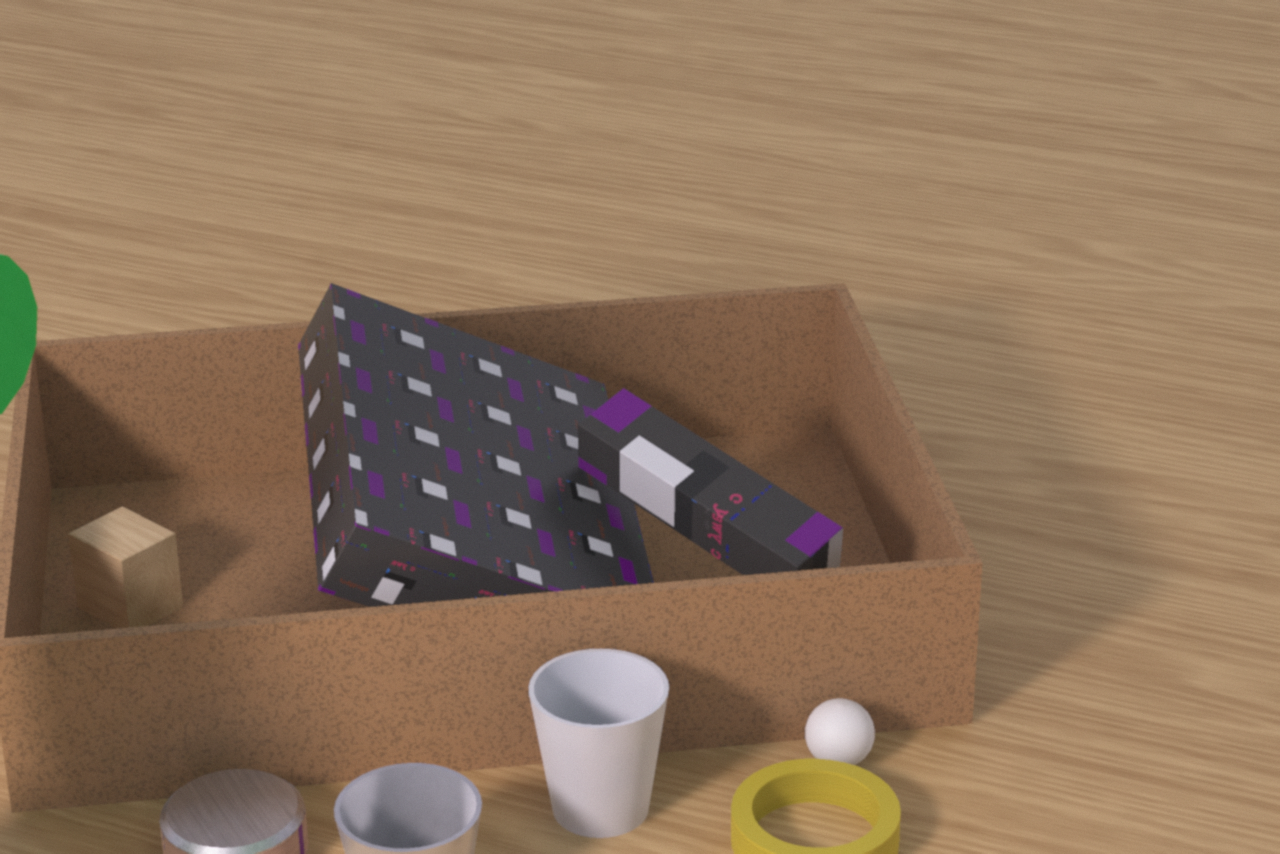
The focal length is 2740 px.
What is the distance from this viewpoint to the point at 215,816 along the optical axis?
1603mm

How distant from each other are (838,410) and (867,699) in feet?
1.227

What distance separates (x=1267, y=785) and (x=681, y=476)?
1.357 feet

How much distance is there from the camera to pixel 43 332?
223.4cm

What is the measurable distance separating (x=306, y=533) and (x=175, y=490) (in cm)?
12.0

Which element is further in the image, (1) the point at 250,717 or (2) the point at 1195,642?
(2) the point at 1195,642

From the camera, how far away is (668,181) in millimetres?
2492

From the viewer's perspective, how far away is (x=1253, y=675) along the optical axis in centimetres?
178.6

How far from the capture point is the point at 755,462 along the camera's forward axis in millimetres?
2031

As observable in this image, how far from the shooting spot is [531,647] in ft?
5.457

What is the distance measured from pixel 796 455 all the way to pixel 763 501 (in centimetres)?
29.3

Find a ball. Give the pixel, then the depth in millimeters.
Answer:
(840, 731), 1674 millimeters

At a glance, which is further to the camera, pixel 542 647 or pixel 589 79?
pixel 589 79

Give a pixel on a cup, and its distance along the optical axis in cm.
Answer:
(599, 758), 160.0 cm

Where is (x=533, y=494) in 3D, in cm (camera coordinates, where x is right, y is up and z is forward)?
(-6.9, -4.4, 176.8)

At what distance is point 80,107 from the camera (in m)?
2.658

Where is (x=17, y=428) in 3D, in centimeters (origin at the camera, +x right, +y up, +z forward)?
(-41.9, -0.1, 184.2)

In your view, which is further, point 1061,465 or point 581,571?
point 1061,465

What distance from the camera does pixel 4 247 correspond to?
93.61 inches
